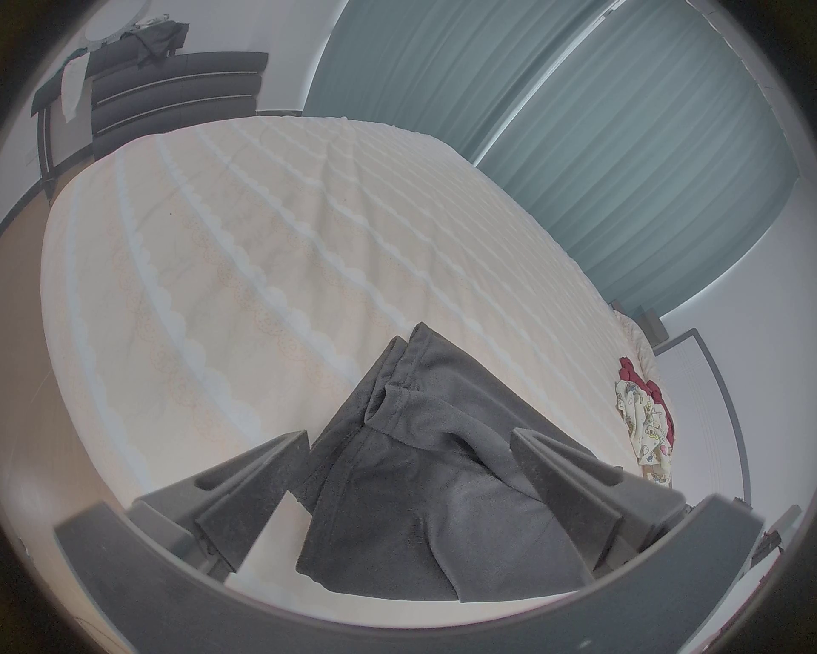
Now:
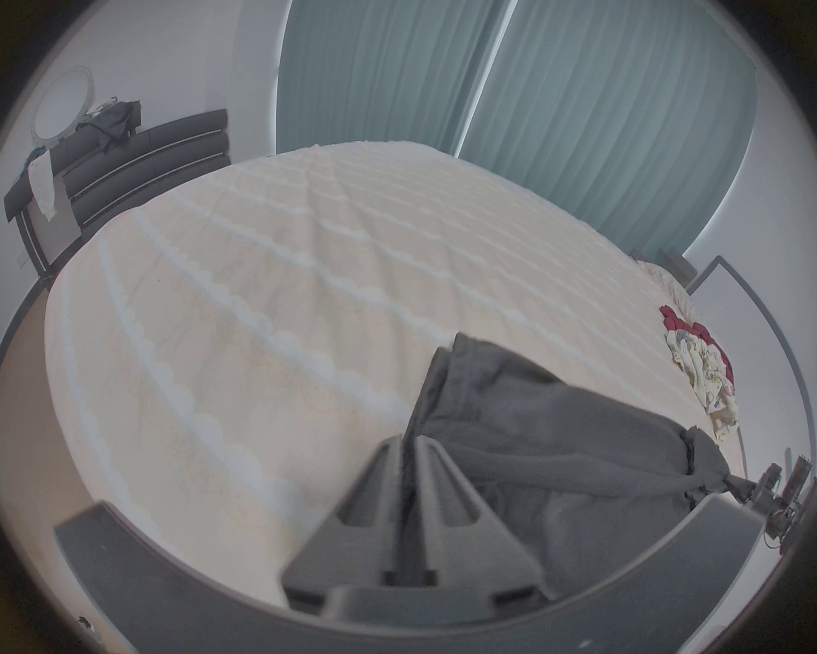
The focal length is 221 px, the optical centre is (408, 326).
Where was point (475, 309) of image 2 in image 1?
[439, 310]
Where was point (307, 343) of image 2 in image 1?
[292, 302]
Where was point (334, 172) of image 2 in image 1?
[353, 151]
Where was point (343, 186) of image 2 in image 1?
[357, 168]
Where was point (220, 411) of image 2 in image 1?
[207, 340]
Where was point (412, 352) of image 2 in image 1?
[375, 331]
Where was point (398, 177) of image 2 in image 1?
[410, 172]
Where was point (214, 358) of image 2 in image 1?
[210, 295]
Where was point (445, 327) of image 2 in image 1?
[408, 318]
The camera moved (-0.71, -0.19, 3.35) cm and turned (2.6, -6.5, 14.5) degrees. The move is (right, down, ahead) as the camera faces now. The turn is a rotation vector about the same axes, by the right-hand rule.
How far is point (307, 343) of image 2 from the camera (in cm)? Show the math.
Match in image 1: (292, 302)
Lens distortion: too large to triangulate
Depth by eye ≈ 14.7 cm
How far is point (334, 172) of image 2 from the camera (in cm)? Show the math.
Match in image 1: (353, 151)
Lens distortion: too large to triangulate
Depth by eye ≈ 38.6 cm
